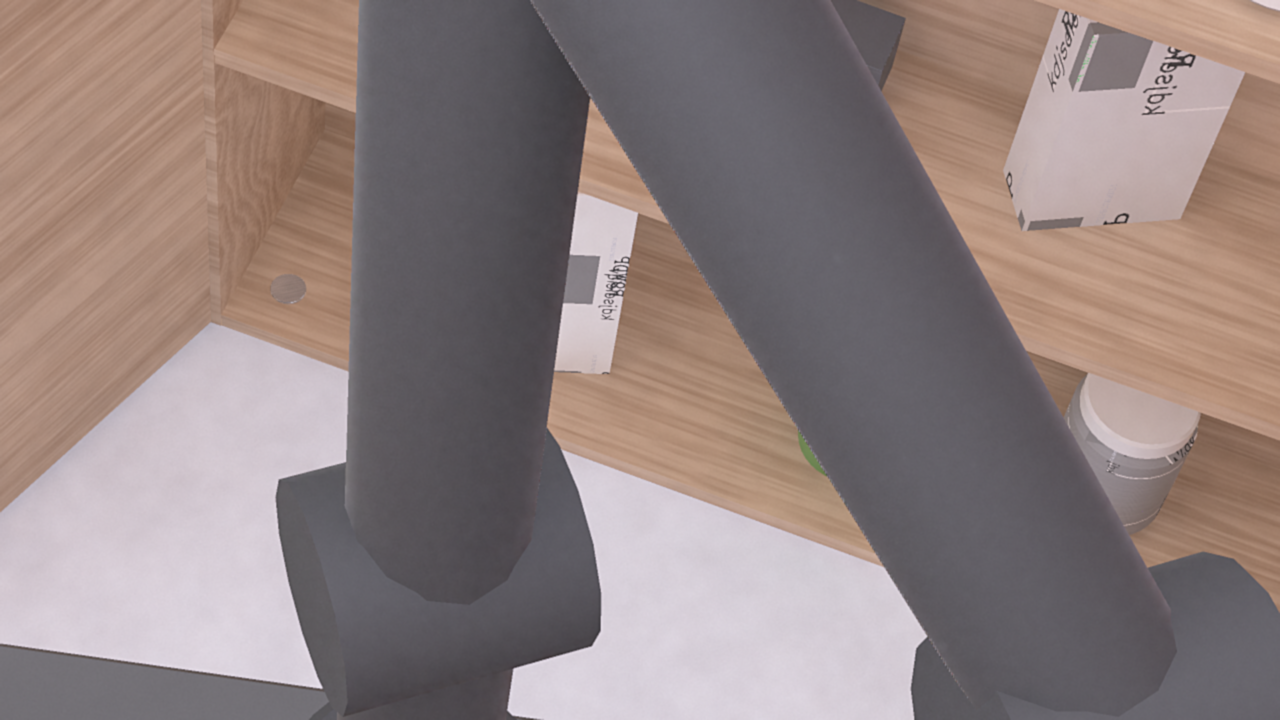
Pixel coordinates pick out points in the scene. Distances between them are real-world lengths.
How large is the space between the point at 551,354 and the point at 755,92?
0.412ft

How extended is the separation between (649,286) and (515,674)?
11.42 inches

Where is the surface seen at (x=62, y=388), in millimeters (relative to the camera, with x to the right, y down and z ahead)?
(-339, 17, 1657)

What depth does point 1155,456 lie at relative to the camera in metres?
1.671

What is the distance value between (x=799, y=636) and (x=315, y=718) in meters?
0.958

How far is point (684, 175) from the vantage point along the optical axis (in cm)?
46.5

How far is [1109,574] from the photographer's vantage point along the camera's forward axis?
0.520 meters

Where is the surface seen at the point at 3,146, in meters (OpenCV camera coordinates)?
(-0.325, -0.109, 1.441)

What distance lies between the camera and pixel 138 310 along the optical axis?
168.1 cm

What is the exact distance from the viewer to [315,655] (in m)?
0.655

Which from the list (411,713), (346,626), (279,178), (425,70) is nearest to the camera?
(425,70)

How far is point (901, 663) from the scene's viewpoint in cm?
169.6

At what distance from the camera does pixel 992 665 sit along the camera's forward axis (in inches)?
20.60

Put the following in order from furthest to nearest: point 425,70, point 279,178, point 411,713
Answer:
point 279,178 → point 411,713 → point 425,70

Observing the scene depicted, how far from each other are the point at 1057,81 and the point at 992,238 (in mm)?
110

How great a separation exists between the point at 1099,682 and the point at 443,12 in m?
0.176

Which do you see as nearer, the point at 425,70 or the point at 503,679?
the point at 425,70

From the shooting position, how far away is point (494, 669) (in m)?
0.645

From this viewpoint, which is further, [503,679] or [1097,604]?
[503,679]

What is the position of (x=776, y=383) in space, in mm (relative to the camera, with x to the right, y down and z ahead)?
(24, 4, 496)

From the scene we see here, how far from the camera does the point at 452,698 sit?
66.2 cm

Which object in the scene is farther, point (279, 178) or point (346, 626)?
point (279, 178)

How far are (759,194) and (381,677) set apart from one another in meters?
0.205
